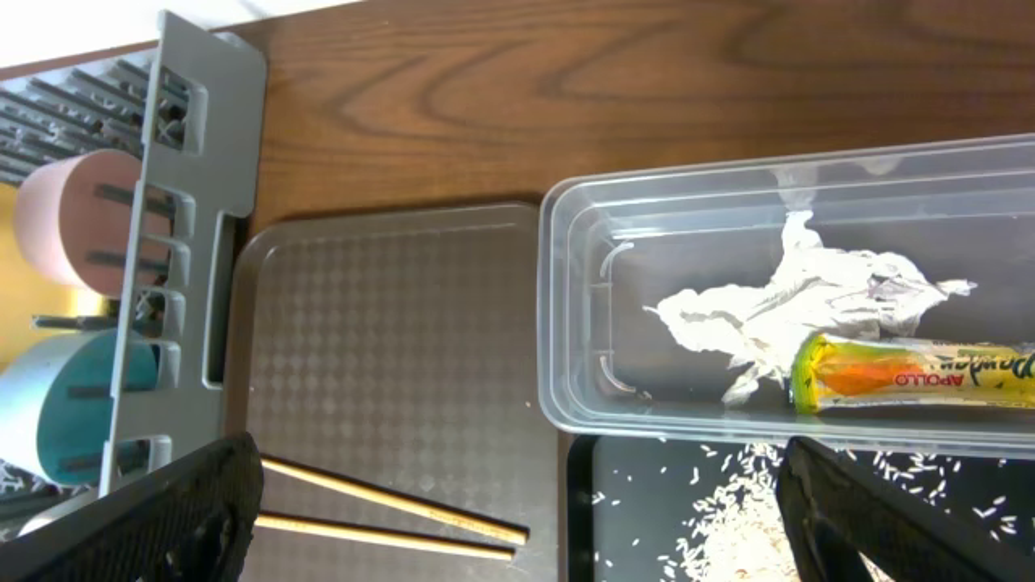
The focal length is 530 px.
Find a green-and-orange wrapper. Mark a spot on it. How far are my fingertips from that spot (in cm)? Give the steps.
Where the fingertips would meet: at (511, 481), depth ~ 9.5 cm
Green-and-orange wrapper: at (899, 372), depth ~ 28.0 cm
Forward = object depth - fingertip depth = 28.0 - 9.5 = 18.5 cm
Right of the fingertips ~ 20.9 cm
Down from the fingertips ~ 1.0 cm
Total distance = sqrt(forward**2 + right**2 + down**2) = sqrt(18.5**2 + 20.9**2 + 1.0**2) = 27.9 cm
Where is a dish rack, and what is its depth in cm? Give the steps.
Position in the image: (164, 104)
Edge pixels: (113, 59), (222, 406)
Apparent size = sqrt((222 - 113)**2 + (406 - 59)**2) = 364 px
Physical size ~ 30.2 cm
Depth = focal length * physical size / apparent size = 530 * 30.2 / 364 = 44.0 cm
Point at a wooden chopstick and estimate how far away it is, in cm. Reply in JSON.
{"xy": [343, 485], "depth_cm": 40.7}
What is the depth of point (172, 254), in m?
0.409
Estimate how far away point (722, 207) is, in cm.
32.5
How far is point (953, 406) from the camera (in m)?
0.275
